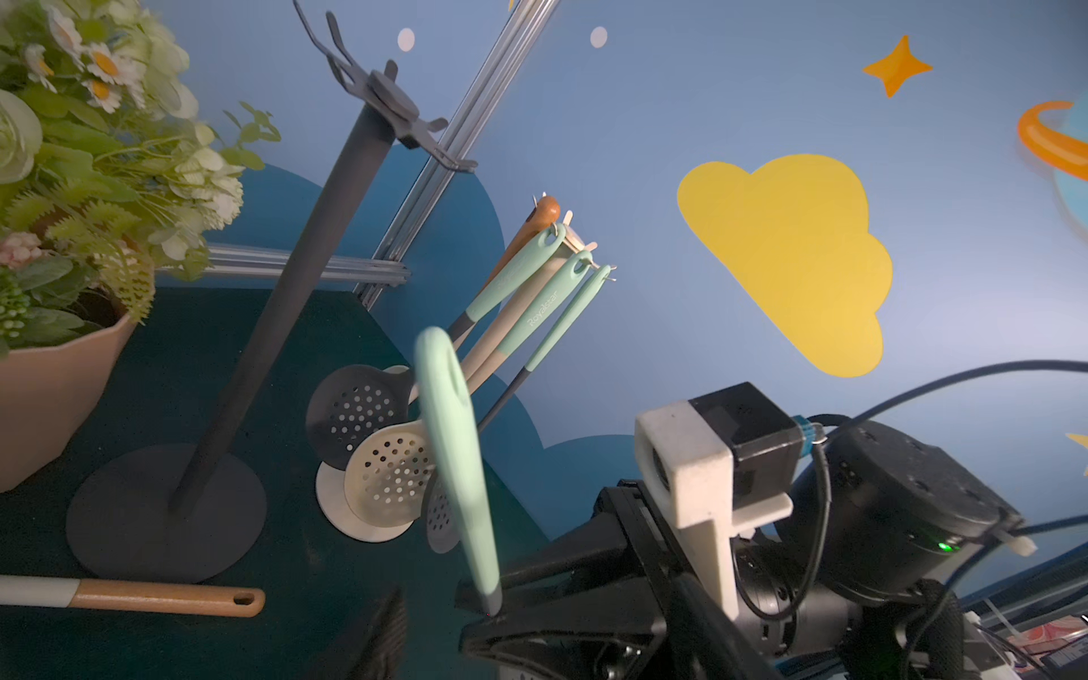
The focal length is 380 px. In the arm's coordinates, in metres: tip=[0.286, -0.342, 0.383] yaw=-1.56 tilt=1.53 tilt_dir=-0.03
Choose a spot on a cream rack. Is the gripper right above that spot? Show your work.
Cream rack: at (566, 241)
Where the gripper would land: below the image
Error right in the image ≈ 0.007 m
Error up in the image ≈ 0.262 m
Image right, in the arm's axes = (cos(yaw), sin(yaw)) = (cos(-1.56), sin(-1.56)) = (0.011, -1.000)
Image up, in the arm's axes = (-sin(yaw), cos(yaw)) = (1.000, 0.011)
Move = error right * image right + error up * image up = 0.007 * (0.011, -1.000) + 0.262 * (1.000, 0.011) = (0.262, -0.004) m
New position = tip + move = (0.286, -0.342) + (0.262, -0.004) = (0.548, -0.346) m
Distance to move = sqrt(0.262^2 + (-0.004)^2) = 0.262 m
Lined up (within 0.02 m)? 0.262 >= 0.02, so no
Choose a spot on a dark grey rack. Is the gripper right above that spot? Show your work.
Dark grey rack: at (387, 101)
Where the gripper would land: below the image
Error right in the image ≈ -0.120 m
Error up in the image ≈ 0.155 m
Image right, in the arm's axes = (cos(yaw), sin(yaw)) = (cos(-1.56), sin(-1.56)) = (0.011, -1.000)
Image up, in the arm's axes = (-sin(yaw), cos(yaw)) = (1.000, 0.011)
Move = error right * image right + error up * image up = -0.120 * (0.011, -1.000) + 0.155 * (1.000, 0.011) = (0.154, 0.122) m
New position = tip + move = (0.286, -0.342) + (0.154, 0.122) = (0.440, -0.220) m
Distance to move = sqrt(0.154^2 + 0.122^2) = 0.196 m
Lined up (within 0.02 m)? 0.196 >= 0.02, so no
